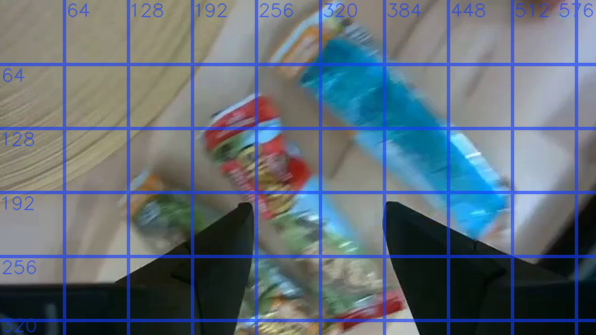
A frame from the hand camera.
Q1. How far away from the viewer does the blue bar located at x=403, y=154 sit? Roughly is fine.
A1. Roughly 13cm.

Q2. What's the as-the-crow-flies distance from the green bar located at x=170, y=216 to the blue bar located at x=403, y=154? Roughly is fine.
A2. Roughly 10cm.

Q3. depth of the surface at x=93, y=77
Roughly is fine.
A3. Roughly 14cm.

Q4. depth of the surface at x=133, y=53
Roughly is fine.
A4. Roughly 14cm.

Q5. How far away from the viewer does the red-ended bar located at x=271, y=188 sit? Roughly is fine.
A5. Roughly 13cm.

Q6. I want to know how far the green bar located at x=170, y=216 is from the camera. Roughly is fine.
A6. Roughly 13cm.

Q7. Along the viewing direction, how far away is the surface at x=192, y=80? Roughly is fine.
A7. Roughly 14cm.

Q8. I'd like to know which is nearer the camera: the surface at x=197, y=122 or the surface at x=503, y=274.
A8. The surface at x=503, y=274.

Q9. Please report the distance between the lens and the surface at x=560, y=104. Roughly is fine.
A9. Roughly 15cm.

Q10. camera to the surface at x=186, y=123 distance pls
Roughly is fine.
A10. Roughly 15cm.

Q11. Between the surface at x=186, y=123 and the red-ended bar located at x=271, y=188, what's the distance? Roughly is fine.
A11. Roughly 5cm.

